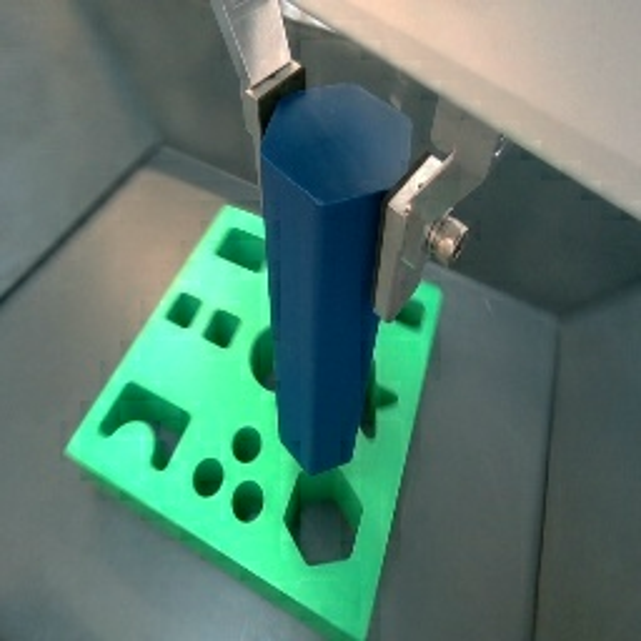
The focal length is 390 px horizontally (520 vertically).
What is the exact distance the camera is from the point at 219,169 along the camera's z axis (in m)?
0.527

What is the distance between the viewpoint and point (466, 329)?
40.4 centimetres

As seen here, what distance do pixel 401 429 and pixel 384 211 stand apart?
20.4cm

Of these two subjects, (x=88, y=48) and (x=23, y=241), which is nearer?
(x=23, y=241)

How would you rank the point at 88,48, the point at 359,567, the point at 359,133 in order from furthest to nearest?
the point at 88,48 > the point at 359,567 > the point at 359,133

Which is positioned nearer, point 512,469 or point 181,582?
point 181,582

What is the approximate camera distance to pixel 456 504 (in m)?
0.316

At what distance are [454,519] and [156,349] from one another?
0.264m

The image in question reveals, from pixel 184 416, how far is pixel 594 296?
1.279ft

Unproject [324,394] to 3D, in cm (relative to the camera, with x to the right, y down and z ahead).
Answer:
(0.5, 2.5, 17.4)

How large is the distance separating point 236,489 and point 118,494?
0.318ft

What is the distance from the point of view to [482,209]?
391mm

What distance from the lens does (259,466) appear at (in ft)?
0.912

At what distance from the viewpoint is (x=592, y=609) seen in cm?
25.1

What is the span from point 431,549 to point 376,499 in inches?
2.74

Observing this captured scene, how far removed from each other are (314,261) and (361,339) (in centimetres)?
4.3

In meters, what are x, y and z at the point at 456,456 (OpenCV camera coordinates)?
(0.124, 0.089, 0.336)

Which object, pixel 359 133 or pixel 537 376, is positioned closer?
pixel 359 133

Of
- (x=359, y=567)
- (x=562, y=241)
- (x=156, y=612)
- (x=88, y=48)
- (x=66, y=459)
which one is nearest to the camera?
(x=359, y=567)

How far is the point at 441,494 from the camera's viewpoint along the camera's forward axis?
32.0 centimetres

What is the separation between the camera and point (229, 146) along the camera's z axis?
49.8 cm

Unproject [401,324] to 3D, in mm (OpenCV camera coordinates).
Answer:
(86, 3, 379)

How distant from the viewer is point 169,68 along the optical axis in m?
0.475
